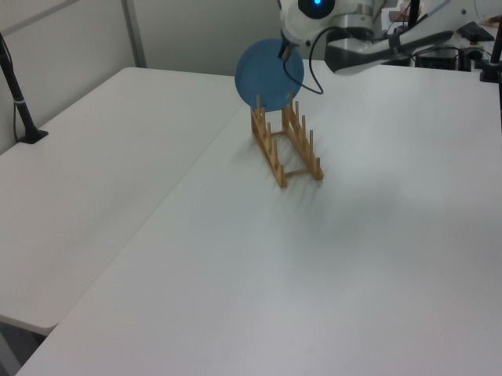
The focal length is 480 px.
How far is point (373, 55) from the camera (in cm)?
96.8
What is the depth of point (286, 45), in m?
1.176
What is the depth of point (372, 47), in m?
0.970
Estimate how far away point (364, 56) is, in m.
0.977
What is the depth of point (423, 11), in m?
0.895
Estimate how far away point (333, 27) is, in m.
0.999
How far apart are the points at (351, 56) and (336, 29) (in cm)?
6.7
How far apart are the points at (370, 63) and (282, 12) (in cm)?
24.0
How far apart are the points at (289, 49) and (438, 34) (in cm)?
40.0
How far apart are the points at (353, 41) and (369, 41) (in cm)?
4.1
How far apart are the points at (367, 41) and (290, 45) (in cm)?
22.5
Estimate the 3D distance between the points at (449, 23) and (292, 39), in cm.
34.3
